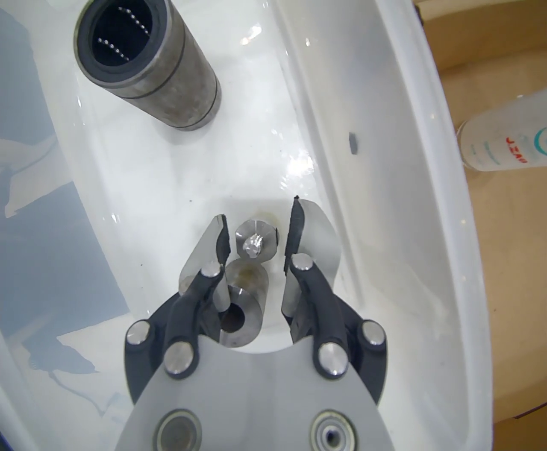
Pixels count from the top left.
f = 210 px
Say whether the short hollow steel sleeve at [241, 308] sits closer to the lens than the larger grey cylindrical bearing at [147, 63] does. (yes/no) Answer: No
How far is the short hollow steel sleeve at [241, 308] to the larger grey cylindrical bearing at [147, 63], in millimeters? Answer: About 125 mm apart.
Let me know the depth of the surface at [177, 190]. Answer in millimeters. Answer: I'd estimate 159 mm.
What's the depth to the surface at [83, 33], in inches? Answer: The surface at [83, 33] sits about 3.3 in away.
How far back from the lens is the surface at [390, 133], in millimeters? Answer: About 61 mm.
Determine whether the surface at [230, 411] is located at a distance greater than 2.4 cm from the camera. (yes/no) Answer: Yes
